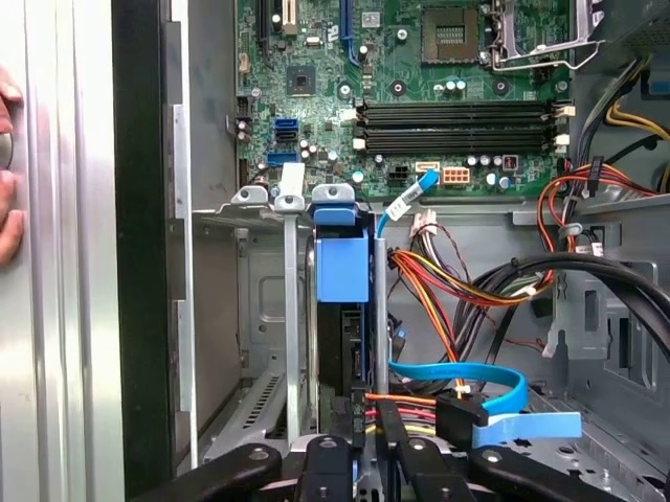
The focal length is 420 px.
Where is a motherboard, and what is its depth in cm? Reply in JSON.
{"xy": [375, 93], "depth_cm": 30.4}
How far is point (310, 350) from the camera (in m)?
0.18
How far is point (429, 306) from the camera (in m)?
0.25
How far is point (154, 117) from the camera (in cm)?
15.4
